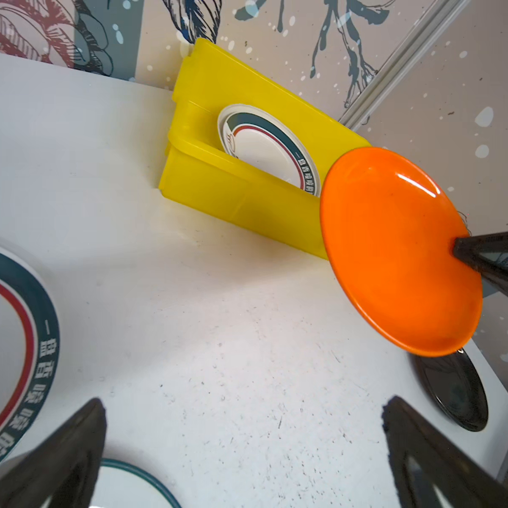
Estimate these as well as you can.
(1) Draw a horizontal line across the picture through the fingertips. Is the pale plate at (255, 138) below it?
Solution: no
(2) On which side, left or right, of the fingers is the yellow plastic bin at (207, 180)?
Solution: left
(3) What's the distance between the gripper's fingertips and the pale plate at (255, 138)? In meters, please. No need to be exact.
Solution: ~0.44 meters
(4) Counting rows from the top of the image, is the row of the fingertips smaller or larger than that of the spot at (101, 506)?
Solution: smaller
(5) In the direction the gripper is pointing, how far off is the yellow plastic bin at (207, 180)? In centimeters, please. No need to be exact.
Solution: ~27 centimeters
